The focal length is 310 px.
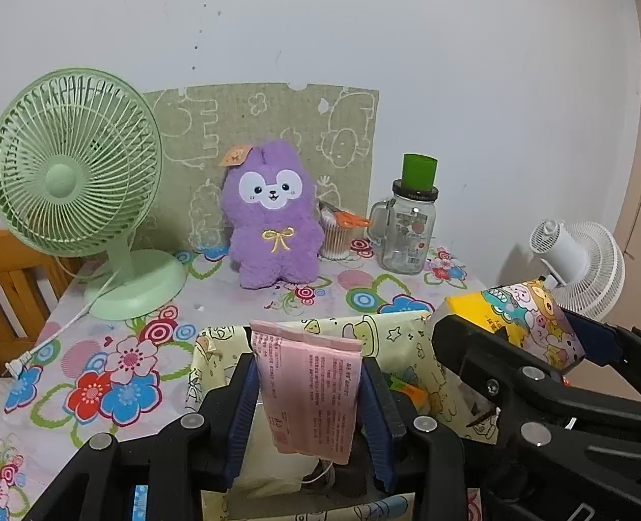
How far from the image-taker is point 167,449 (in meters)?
0.057

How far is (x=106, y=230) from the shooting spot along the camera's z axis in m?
0.281

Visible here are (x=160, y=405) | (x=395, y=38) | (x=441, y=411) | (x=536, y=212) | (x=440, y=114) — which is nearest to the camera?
(x=441, y=411)

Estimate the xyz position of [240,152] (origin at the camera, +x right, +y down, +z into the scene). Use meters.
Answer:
(-0.118, -0.164, 0.440)

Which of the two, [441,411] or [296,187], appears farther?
[296,187]

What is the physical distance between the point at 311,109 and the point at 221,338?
0.393 meters

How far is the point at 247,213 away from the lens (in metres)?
0.417

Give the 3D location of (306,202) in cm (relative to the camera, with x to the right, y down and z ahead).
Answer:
(-2.0, -8.3, 44.4)

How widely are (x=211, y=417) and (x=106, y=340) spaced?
0.342 metres

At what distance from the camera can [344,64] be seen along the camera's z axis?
0.438 metres

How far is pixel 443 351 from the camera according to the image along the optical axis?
10.3 centimetres

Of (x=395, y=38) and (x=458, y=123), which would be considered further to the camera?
(x=458, y=123)

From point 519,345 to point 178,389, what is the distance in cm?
29.8

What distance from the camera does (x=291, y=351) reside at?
101 millimetres

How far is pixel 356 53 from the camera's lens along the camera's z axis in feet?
1.414

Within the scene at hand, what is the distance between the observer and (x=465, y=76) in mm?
483

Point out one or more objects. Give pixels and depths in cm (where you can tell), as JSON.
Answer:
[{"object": "purple plush rabbit", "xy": [274, 226], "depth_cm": 41.7}, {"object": "tissue pack", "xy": [526, 318], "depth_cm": 11.1}, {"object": "glass mug jar", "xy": [406, 231]}, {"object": "flowered worktop", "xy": [108, 374], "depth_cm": 27.4}, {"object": "green desk fan", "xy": [75, 181], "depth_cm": 22.4}, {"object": "fabric storage box", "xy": [220, 512]}]

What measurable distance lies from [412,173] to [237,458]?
1.411 feet
